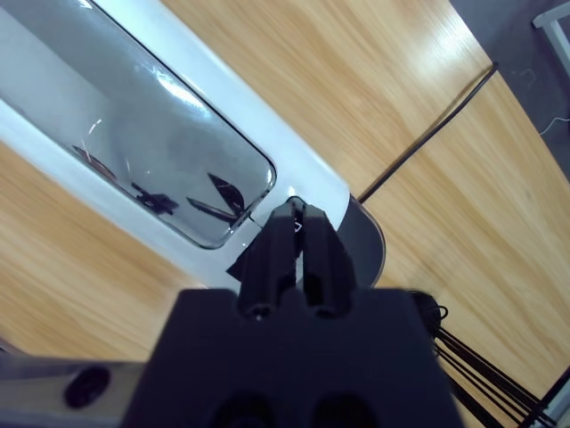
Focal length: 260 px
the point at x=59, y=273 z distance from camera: 30.3cm
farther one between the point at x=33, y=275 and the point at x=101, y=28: the point at x=33, y=275
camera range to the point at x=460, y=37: 34.5cm
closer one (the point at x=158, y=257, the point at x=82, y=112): the point at x=82, y=112
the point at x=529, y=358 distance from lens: 48.3cm
